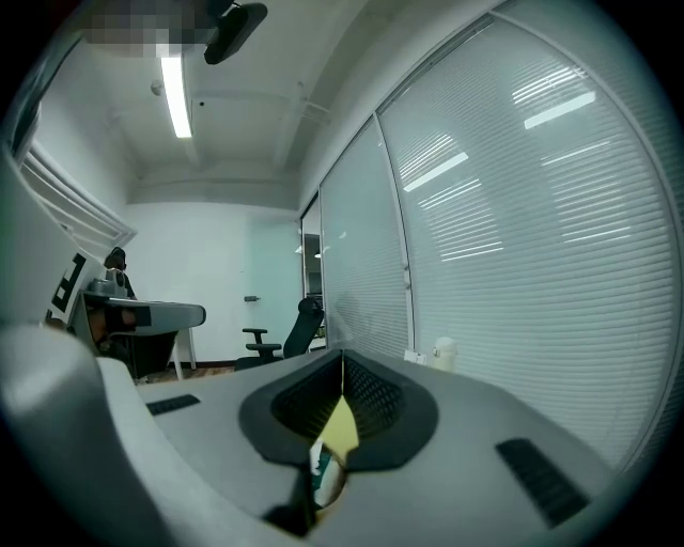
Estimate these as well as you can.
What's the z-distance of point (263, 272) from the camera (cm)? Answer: Somewhere near 180.1 cm.
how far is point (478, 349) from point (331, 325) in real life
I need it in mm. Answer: 1070 mm
